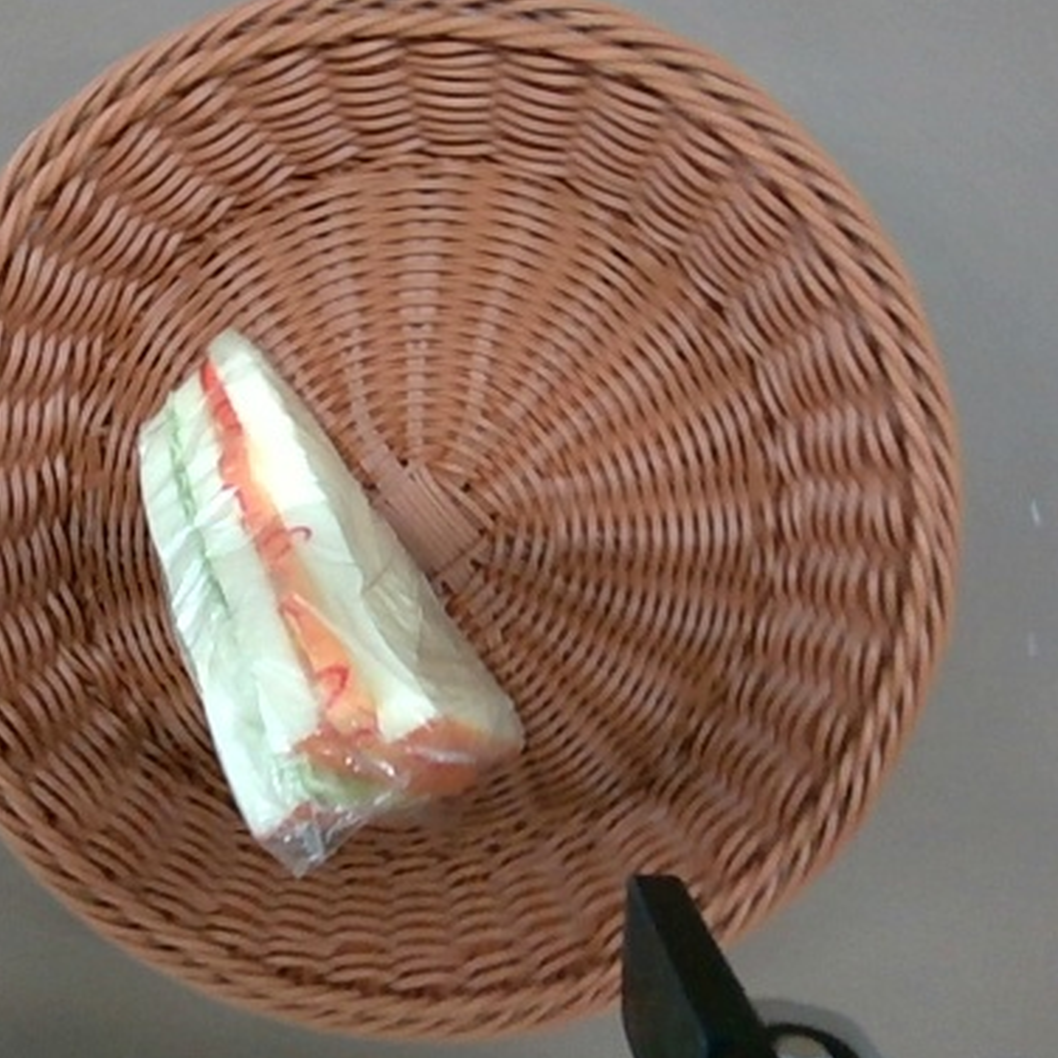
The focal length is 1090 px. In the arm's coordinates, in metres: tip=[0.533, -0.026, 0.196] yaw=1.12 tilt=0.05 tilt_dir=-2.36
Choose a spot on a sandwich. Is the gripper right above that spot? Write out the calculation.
Sandwich: at (316, 600)
Where the gripper would land: (349, 745)
Offset right in the picture ≈ -0.009 m
Offset up in the picture ≈ 0.027 m
Picture right, in the arm's axes = (cos(yaw), sin(yaw)) = (cos(1.12), sin(1.12)) = (0.436, 0.900)
Picture up, in the arm's axes = (-sin(yaw), cos(yaw)) = (-0.900, 0.436)
Move = offset right * picture right + offset up * picture up = -0.009 * (0.436, 0.900) + 0.027 * (-0.900, 0.436) = (-0.028, 0.004) m
Target = tip + move = (0.533, -0.026) + (-0.028, 0.004) = (0.505, -0.022) m
Distance to move = sqrt((-0.028)^2 + 0.004^2) = 0.028 m
Lined up (within 0.02 m)? 0.028 >= 0.02, so no
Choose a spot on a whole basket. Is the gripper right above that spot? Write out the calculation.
Whole basket: at (724, 415)
Where the gripper would land: (349, 745)
Offset right in the picture ≈ 0.102 m
Offset up in the picture ≈ 0.064 m
Picture right, in the arm's axes = (cos(yaw), sin(yaw)) = (cos(1.12), sin(1.12)) = (0.436, 0.900)
Picture up, in the arm's axes = (-sin(yaw), cos(yaw)) = (-0.900, 0.436)
Move = offset right * picture right + offset up * picture up = 0.102 * (0.436, 0.900) + 0.064 * (-0.900, 0.436) = (-0.013, 0.120) m
Target = tip + move = (0.533, -0.026) + (-0.013, 0.120) = (0.520, 0.094) m
Distance to move = sqrt((-0.013)^2 + 0.120^2) = 0.121 m
Lined up (within 0.02 m)? 0.121 >= 0.02, so no
